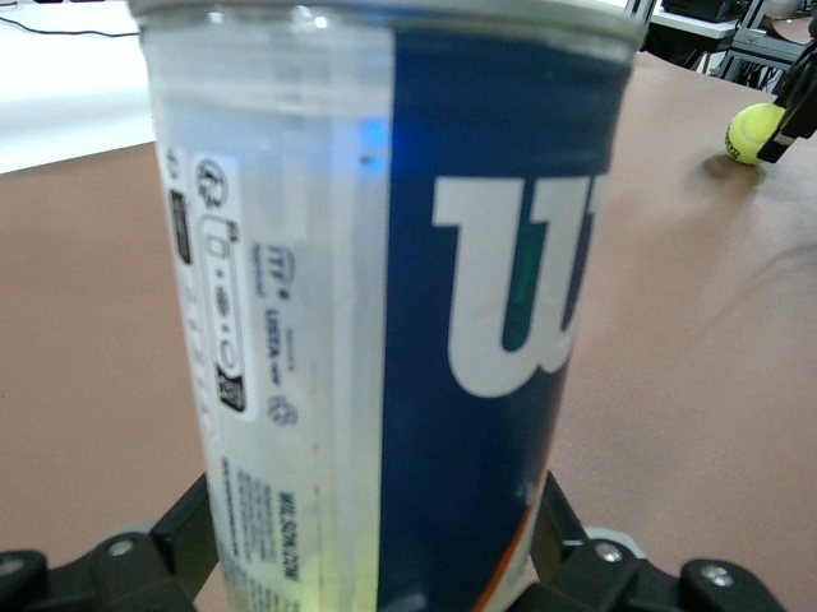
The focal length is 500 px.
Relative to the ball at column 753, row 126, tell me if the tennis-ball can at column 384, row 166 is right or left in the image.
left
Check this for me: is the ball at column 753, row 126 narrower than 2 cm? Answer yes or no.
No
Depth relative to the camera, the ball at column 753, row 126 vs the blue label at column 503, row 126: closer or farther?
farther
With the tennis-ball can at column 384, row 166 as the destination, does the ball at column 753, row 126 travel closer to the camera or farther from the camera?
closer
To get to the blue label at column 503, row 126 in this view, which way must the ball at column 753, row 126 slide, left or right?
left
